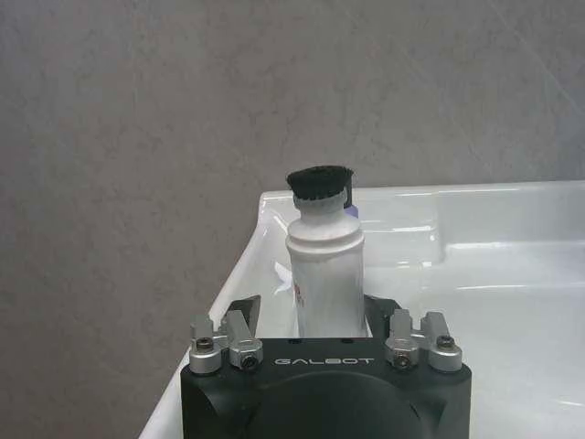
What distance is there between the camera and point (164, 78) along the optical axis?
1.400 ft

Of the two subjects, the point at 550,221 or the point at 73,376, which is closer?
the point at 550,221

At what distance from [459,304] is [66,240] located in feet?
1.722

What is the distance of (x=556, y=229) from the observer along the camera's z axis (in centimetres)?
41.1

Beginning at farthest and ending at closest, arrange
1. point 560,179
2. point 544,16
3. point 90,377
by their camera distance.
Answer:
point 90,377, point 560,179, point 544,16

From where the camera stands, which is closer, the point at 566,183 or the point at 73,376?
the point at 566,183

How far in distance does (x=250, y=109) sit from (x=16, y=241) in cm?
40.7

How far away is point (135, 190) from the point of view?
0.484 meters

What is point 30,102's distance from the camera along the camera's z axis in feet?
1.487

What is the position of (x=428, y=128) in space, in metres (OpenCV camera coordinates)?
(0.157, -0.112, 0.416)

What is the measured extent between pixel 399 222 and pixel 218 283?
270 millimetres

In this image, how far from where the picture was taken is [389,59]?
395 millimetres

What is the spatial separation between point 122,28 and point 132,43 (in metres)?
0.018

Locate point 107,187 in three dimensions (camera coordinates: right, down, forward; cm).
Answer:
(-25.2, -5.2, 48.6)

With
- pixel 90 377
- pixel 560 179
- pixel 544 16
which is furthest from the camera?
pixel 90 377

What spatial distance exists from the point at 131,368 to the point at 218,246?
0.932 feet

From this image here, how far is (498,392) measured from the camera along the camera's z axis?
0.265 m

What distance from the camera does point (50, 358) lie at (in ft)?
1.981

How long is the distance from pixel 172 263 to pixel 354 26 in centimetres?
38.6

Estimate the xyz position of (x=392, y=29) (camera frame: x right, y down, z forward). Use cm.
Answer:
(10.7, -21.1, 38.4)

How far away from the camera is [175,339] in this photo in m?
0.567

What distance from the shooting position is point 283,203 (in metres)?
0.443

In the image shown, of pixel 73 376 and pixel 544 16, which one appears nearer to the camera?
pixel 544 16
